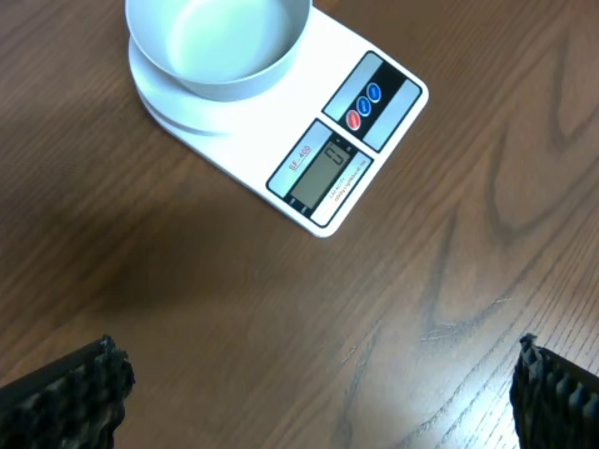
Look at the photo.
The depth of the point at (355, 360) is 0.295 m.
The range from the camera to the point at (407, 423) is 0.285 m.
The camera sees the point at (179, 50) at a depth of 0.302 m.
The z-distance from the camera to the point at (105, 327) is 0.307 m.
